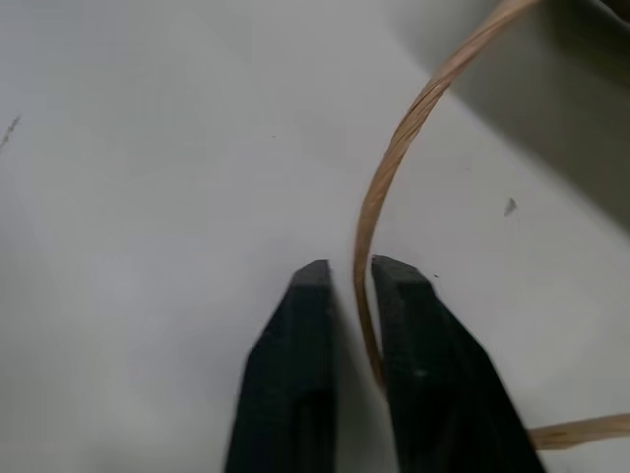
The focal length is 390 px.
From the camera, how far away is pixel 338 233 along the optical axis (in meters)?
0.104

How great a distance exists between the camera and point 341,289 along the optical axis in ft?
0.313

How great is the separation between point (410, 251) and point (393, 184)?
0.019 m

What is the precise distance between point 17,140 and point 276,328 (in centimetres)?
10.8

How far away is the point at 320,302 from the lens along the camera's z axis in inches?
2.98

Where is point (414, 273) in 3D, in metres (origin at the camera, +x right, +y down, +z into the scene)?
(0.023, 0.008, 0.085)

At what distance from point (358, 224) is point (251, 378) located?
52 millimetres

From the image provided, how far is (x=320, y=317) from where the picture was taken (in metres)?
0.073

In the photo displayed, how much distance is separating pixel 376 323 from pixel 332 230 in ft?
0.089

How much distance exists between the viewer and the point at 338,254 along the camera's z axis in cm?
10.2

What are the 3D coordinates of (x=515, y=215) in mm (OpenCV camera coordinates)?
(56, -6, 107)

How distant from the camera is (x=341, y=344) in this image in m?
0.092

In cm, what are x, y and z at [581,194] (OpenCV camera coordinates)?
(7.6, -1.2, 10.9)

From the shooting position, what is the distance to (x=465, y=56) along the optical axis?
10.9cm

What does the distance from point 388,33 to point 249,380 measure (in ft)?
0.340

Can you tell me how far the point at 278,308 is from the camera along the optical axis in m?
0.077

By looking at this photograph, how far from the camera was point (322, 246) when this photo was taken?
10.4 centimetres
